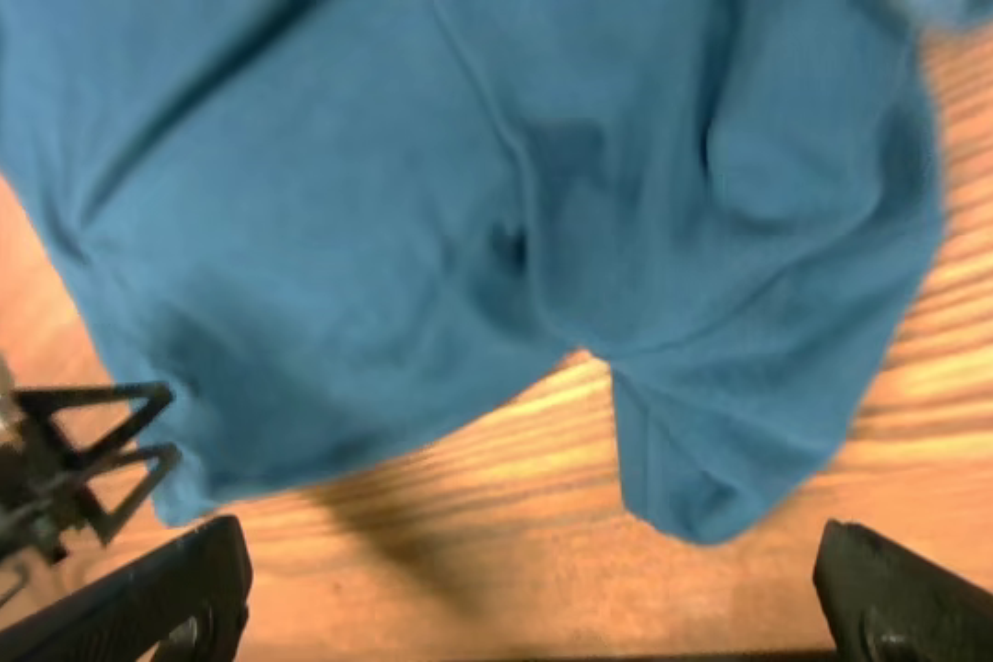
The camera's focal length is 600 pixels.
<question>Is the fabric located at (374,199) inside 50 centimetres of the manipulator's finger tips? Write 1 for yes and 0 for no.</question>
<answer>1</answer>
